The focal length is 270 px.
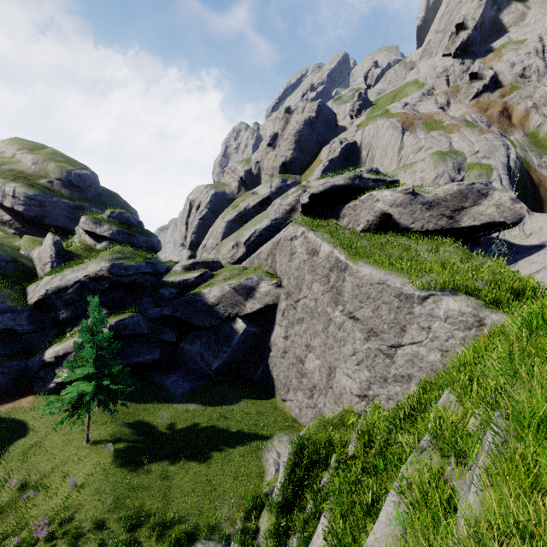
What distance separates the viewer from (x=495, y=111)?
46.9 metres

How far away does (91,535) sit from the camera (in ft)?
46.8

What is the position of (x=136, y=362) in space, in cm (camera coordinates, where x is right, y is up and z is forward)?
(-1342, -874, 2675)

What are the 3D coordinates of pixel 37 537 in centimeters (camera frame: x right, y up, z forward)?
(-1243, -1387, 1439)

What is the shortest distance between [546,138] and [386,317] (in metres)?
50.0

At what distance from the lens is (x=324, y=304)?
2242 cm

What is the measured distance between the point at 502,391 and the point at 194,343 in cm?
2951

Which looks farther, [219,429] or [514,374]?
[219,429]

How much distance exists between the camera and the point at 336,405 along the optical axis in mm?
20859

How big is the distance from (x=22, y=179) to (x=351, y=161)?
182ft

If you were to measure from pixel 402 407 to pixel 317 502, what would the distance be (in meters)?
5.67

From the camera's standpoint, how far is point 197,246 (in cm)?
6600

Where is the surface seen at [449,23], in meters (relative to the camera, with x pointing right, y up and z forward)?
(49.93, 71.07, 77.75)

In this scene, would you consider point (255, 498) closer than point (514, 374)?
No

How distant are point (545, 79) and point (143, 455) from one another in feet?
276

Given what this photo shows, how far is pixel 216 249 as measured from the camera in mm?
40844

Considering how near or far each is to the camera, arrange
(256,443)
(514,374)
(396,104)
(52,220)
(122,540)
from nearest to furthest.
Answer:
(514,374), (122,540), (256,443), (52,220), (396,104)

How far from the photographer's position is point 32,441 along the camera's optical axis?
2011cm

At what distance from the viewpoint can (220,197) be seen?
212 feet

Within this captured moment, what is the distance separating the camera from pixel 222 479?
18.4 m

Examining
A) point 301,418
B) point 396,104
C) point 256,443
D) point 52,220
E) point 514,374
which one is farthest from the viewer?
point 396,104

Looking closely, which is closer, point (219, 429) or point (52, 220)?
point (219, 429)

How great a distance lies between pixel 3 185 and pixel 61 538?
49.6 meters
